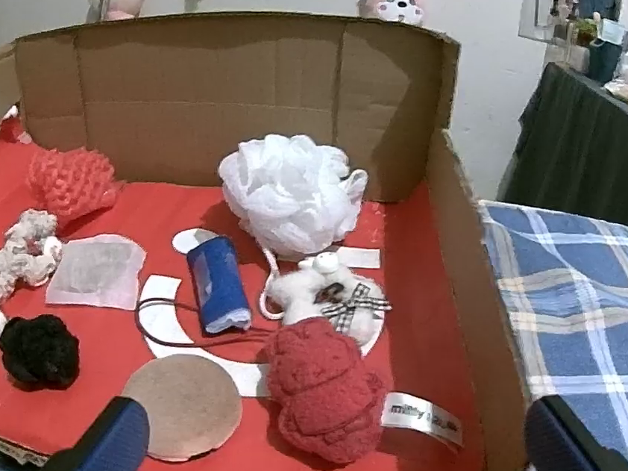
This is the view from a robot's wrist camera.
As the camera sees it, on which side, right or left, is the red plush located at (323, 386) free to be touched without a sideways swipe also catching the black scrunchie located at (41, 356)?
Answer:
Right.
Which way should the gripper drift, left or right, to bump into the black scrunchie?
Answer:
Left.
